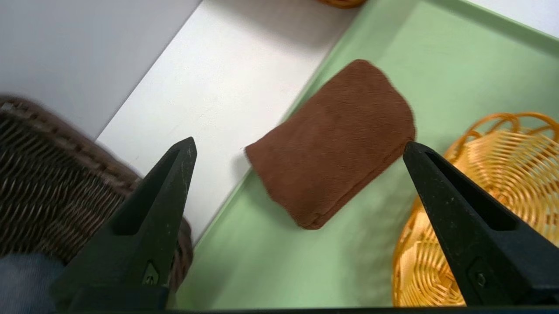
The photo shows the brown cloth at x=319, y=157, relative to the blue-grey cloth at x=29, y=271, on the right.
from the camera's view, the blue-grey cloth at x=29, y=271 is, relative to the small round yellow wicker basket at x=505, y=151, on the left.
